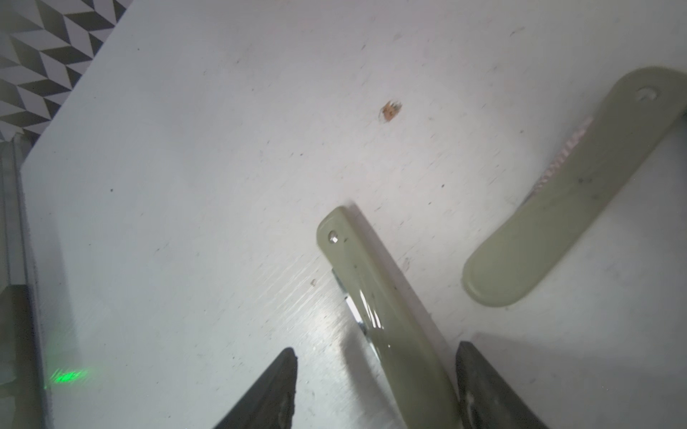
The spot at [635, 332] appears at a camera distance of 0.076m.
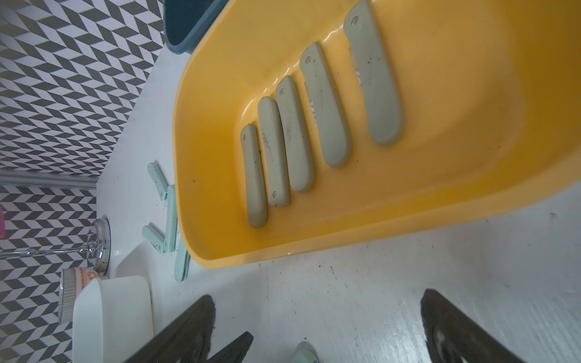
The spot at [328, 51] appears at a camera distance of 0.167m.
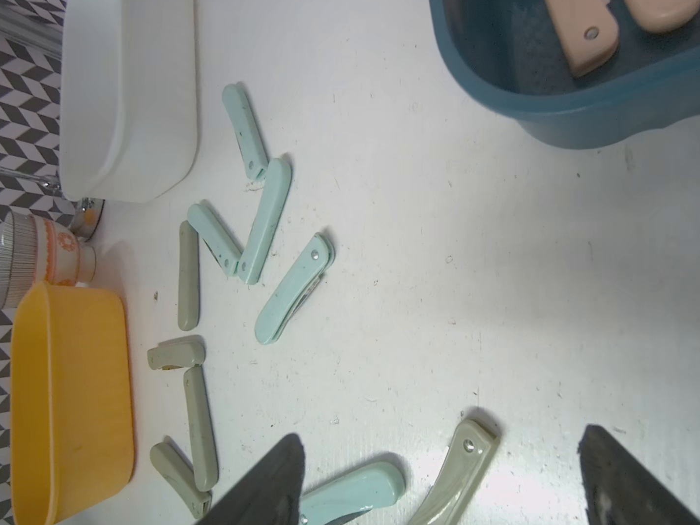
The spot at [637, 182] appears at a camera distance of 0.117m.
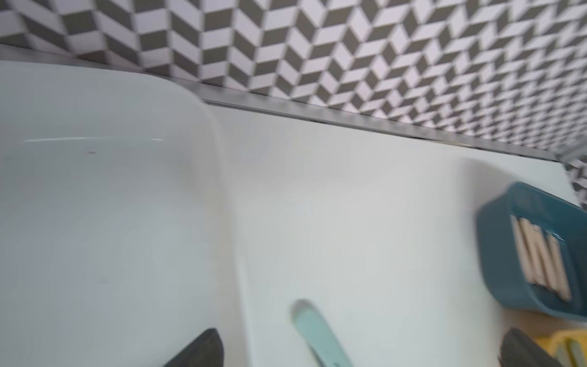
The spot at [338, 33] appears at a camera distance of 0.275m.
